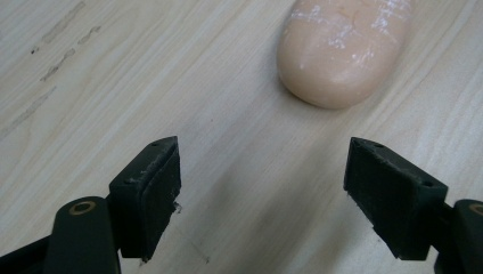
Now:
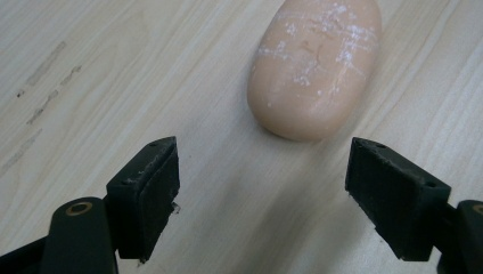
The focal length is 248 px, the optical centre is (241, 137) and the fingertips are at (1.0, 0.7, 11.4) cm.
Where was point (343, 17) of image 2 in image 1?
out of view
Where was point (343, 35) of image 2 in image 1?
[379, 3]
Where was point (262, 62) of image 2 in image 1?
[295, 25]
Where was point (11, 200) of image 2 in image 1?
[20, 156]
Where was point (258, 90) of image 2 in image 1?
[290, 53]
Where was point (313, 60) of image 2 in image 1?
[349, 24]
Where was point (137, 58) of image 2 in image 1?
[160, 21]
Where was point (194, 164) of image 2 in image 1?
[215, 128]
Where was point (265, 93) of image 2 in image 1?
[298, 54]
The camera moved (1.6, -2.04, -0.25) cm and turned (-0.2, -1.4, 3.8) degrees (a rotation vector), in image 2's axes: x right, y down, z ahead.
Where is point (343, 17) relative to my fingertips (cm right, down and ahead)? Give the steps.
Same point in image 1: out of view, so can't triangulate
Depth by eye ~ 12.1 cm
Right of the camera = (x - centre x) * depth / focal length = (343 - 241) * 12.1 / 248 = 5.0 cm
Down from the camera = (y - centre y) * depth / focal length = (17 - 137) * 12.1 / 248 = -5.9 cm
Offset = (right, down, depth) - fingertips = (5.0, -5.9, 12.1) - (1.0, 0.7, 11.4) = (4.0, -6.6, 0.7) cm
Is that point where the fingertips would close? no
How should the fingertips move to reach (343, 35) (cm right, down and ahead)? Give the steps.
Same point in image 1: (379, 3)
Lens distortion: small
Without the rotation = (379, 3) rotated by (0.2, 1.4, -3.8) degrees = (378, -9)
Parallax in y = -9 - 35 = -44 px
Pixels from centre = -9 - 137 = -146 px
Depth = (focal length * move down - pixels from centre * move ahead) / parallax = (248 * (-2.04) - (-146) * (-0.25)) / (-44) = (-505.92 - 36.5) / (-44) = -542.42 / (-44) = 12.3 cm
Right of the camera = (x - centre x) * depth / focal length = (343 - 241) * 12.3 / 248 = 5.1 cm
Down from the camera = (y - centre y) * depth / focal length = (35 - 137) * 12.3 / 248 = -5.1 cm
Offset = (right, down, depth) - fingertips = (5.1, -5.1, 12.3) - (1.0, 0.7, 11.4) = (4.1, -5.8, 0.9) cm
Is that point where the fingertips would close? no
